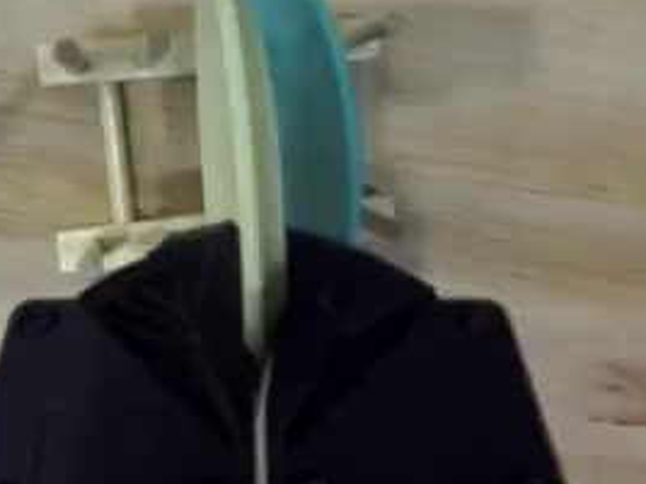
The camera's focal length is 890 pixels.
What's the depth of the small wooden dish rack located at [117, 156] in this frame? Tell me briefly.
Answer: Roughly 12.5 inches from the viewpoint.
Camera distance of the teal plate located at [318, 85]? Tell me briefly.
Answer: Close to 9.1 inches.
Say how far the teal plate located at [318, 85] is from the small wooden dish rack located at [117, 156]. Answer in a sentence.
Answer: It's about 4.5 inches.
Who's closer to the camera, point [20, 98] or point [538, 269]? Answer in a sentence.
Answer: Point [20, 98] is closer.
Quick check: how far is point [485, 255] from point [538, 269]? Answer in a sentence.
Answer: They're about 0.9 inches apart.
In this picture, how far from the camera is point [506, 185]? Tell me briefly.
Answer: Roughly 14.4 inches from the viewpoint.
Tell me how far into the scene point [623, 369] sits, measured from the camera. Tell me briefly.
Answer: Maybe 15.2 inches.
